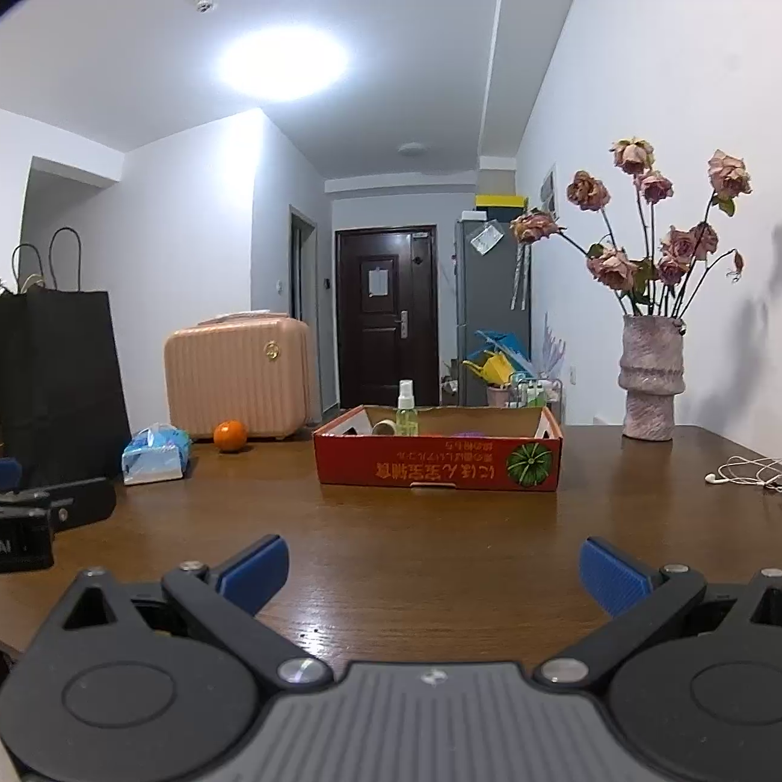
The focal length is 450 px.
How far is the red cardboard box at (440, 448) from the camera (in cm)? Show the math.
Physical size ≈ 32.3 cm
Edge pixels: (314, 447), (561, 449)
Apparent size = √((561 − 314)² + (449 − 447)²) = 247 px
Distance from the camera = focal length × physical size ÷ apparent size = 450 × 32.3 ÷ 247 = 58.8 cm
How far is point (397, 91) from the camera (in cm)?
254.1
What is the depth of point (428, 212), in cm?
470.7
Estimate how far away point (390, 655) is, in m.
0.273
